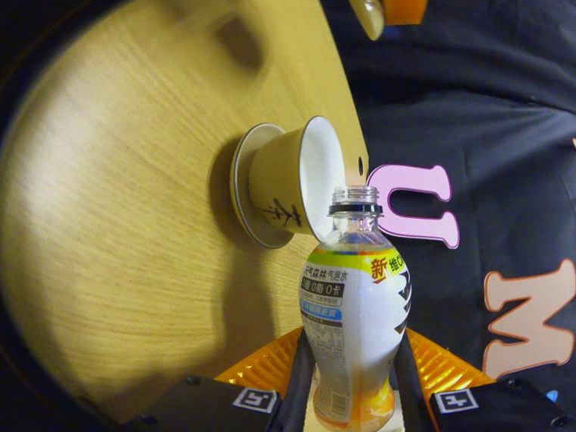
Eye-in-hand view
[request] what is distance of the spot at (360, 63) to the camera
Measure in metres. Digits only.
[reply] 0.649
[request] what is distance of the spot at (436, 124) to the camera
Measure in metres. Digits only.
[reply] 0.715
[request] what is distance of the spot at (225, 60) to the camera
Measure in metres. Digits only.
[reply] 0.133
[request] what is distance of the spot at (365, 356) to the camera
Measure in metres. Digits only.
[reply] 0.092
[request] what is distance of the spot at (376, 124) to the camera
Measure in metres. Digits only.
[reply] 0.795
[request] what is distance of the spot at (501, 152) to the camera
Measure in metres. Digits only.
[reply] 0.623
